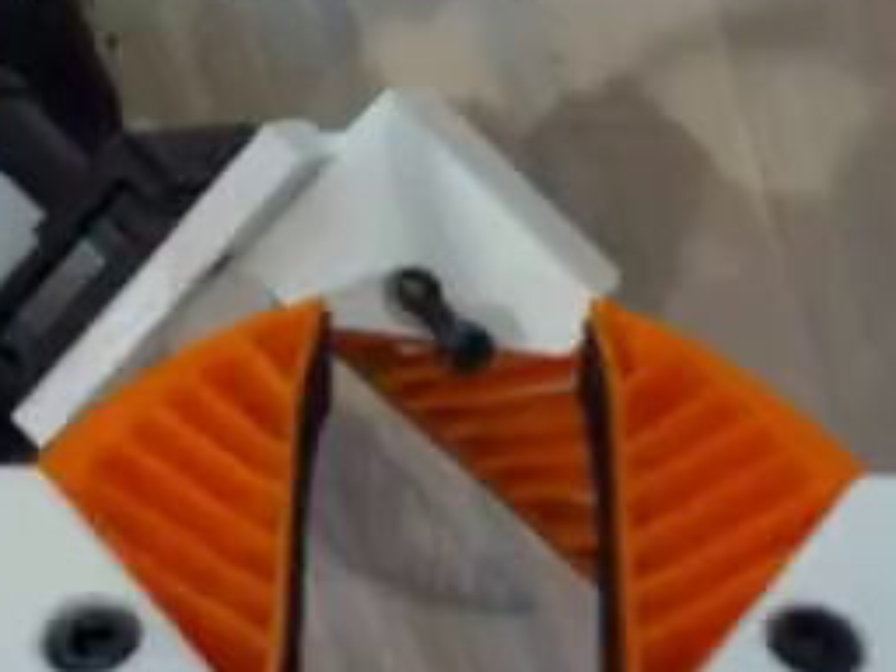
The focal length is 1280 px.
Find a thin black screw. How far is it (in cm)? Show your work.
Pixel: (414, 288)
Endpoints: (396, 272), (484, 366)
Apparent size = √((484 − 396)² + (366 − 272)²) = 129 px
Real size ≈ 2.2 cm
Distance from the camera = focal length × real size / apparent size = 1280 × 2.2 / 129 = 21.8 cm
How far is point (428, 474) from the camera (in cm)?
42.0
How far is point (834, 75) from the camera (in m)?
0.35
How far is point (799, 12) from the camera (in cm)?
35.1
